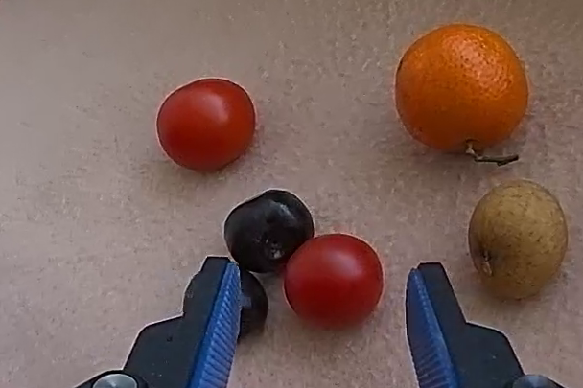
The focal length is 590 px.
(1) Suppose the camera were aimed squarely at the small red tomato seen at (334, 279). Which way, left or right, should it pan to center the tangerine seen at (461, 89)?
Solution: right
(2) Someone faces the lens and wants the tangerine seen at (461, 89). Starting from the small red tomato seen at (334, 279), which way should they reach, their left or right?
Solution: left
